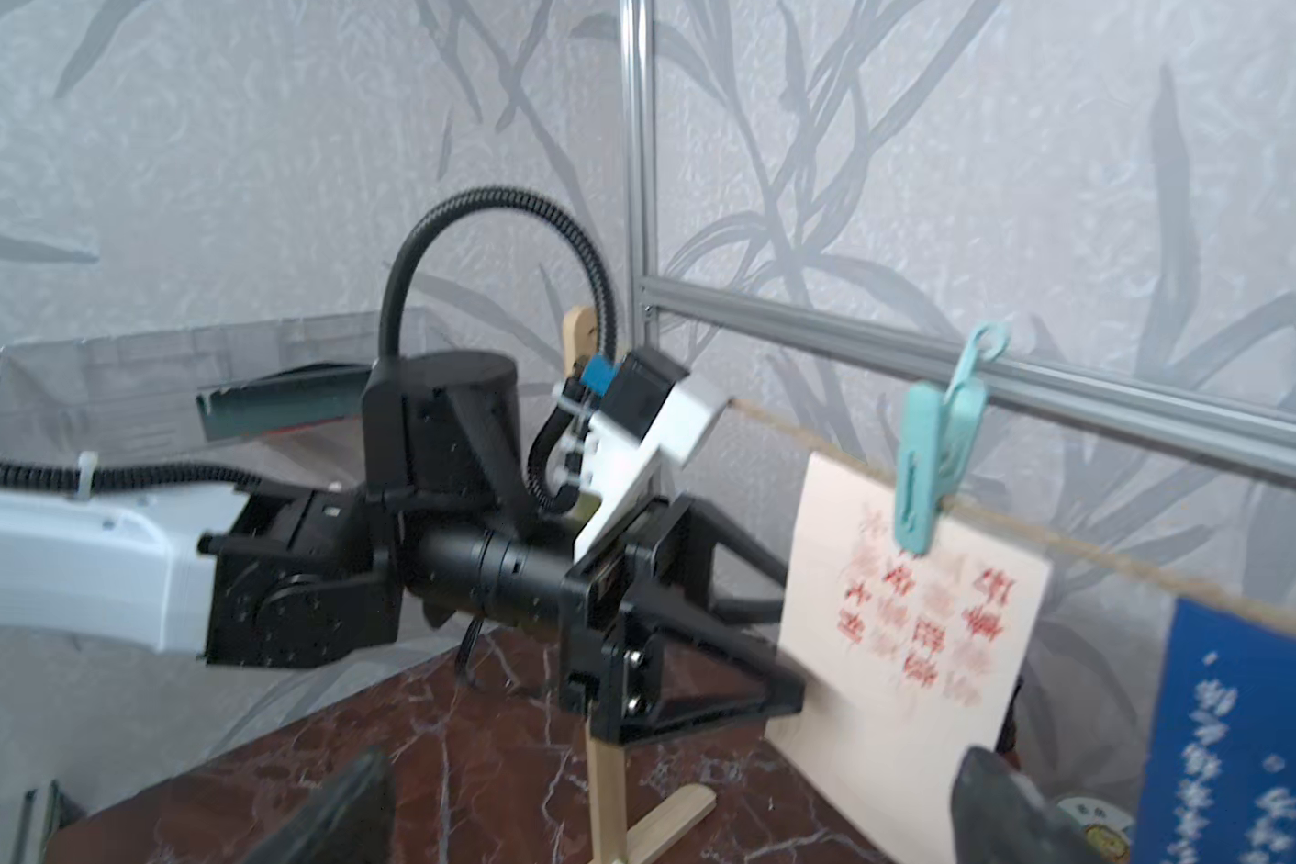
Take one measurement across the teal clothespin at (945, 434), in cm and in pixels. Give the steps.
Actual size ~ 2.6 cm
Edges: (902, 420), (973, 443)
Apparent size = sqrt((973 - 902)**2 + (443 - 420)**2) = 75 px
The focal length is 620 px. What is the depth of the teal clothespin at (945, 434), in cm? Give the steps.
Distance = focal length * actual size / apparent size = 620 * 2.6 / 75 = 21.5 cm
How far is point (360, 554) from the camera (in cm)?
28.4
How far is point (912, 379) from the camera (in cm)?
60.5
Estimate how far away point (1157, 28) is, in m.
0.409
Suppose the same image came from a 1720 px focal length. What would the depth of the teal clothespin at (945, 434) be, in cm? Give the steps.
Distance = focal length * actual size / apparent size = 1720 * 2.6 / 75 = 59.6 cm
